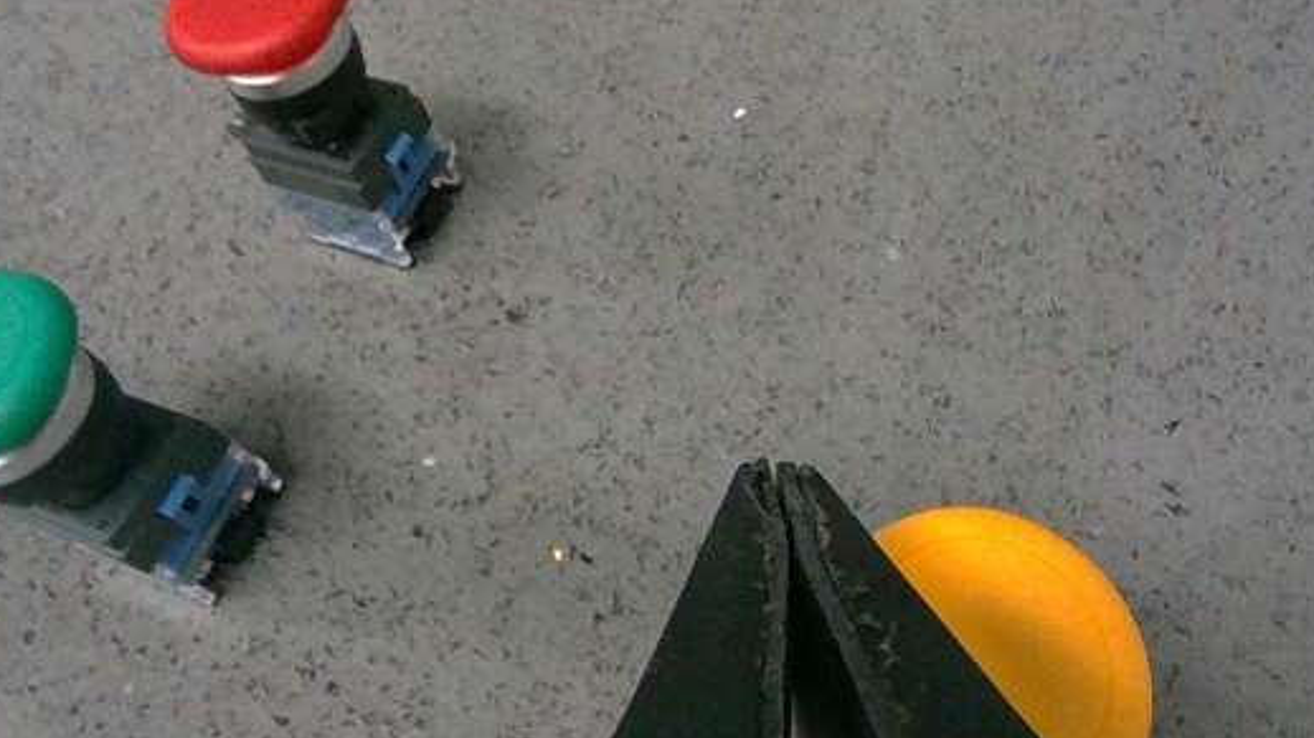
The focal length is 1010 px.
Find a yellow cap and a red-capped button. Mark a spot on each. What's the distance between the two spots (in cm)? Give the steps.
Yellow cap: at (1021, 597), depth ~ 12.1 cm
Red-capped button: at (260, 3), depth ~ 19.8 cm
Gap in the image plane ~ 15.3 cm
Depth gap = 19.8 - 12.1 = 7.7 cm
Distance = sqrt(gap in the image plane**2 + depth gap**2) = sqrt(15.3**2 + 7.7**2) = 17.1 cm
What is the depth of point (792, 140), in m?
0.262
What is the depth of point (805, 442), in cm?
21.6
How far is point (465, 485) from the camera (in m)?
0.219
